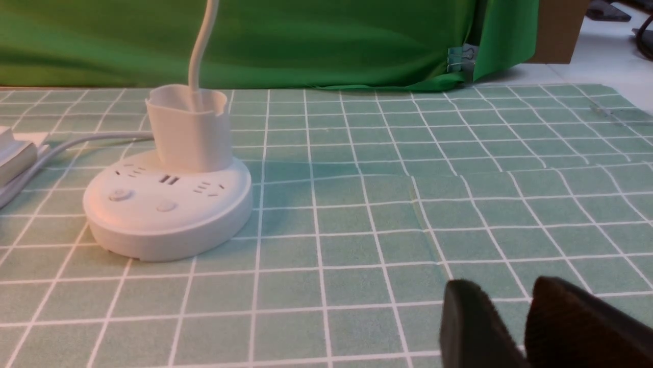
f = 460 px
what is the distance from camera to pixel (33, 88) minus the distance to pixel (384, 223)
[centimeters] -> Just about 23.9 cm.
Need to know the nearer one: pixel (316, 235) or pixel (279, 156). -> Pixel (316, 235) is nearer the lens.
Estimate how far from the lens pixel (442, 286) is. [centimeters] -> I'd estimate 32.6 cm.
Could you check if pixel (324, 166) is closer to the camera than 20 cm? Write 1 for yes and 0 for no. -> 0
Find the distance between pixel (500, 71) and the camera. [centimeters] -> Close to 65.0 cm.
Give me the direct distance from pixel (384, 223) to pixel (279, 156). [centimeters] -> Approximately 14.5 cm.
distance from pixel (316, 235) to pixel (500, 71)? [centimeters] -> Just about 42.4 cm.
